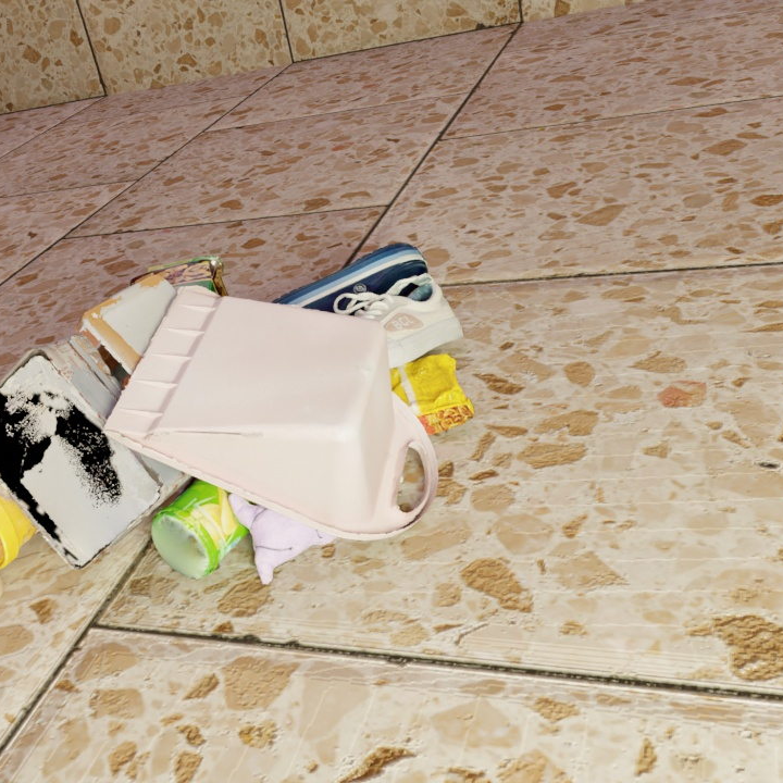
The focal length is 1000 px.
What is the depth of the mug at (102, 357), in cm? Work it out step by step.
Edges: (73, 334), (123, 387)
Actual size ≈ 9.5 cm
Apparent size = sqrt((123 - 73)^2 + (387 - 334)^2) = 73 px
Distance from the camera = focal length * actual size / apparent size = 1000 * 9.5 / 73 = 130.1 cm
